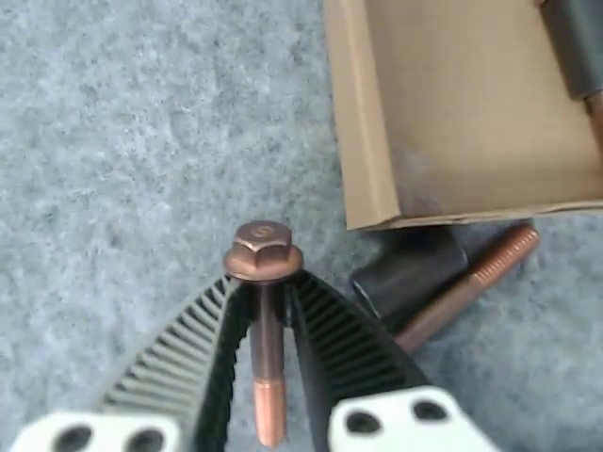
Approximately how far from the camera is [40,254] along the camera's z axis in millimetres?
157

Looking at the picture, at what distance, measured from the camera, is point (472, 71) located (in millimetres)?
183

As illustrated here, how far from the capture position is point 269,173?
0.166m

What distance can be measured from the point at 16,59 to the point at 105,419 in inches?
6.11

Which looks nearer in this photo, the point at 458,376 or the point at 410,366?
the point at 410,366

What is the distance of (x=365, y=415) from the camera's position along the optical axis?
0.074m

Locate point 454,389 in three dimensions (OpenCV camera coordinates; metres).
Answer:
(0.060, 0.062, 0.159)

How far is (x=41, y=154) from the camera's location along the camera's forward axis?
0.162 meters

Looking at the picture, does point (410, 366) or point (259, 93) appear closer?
point (410, 366)

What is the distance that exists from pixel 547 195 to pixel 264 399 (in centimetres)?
13.9

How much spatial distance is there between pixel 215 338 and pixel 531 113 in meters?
0.164

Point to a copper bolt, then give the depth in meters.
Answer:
[262, 257], 0.113 meters

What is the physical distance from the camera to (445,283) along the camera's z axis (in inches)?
6.13

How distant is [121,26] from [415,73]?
12.2 centimetres

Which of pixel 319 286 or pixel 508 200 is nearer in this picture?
pixel 319 286

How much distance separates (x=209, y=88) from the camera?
170 mm

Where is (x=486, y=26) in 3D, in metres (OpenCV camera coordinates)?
(0.083, -0.085, 0.185)

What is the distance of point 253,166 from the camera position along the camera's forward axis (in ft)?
0.546
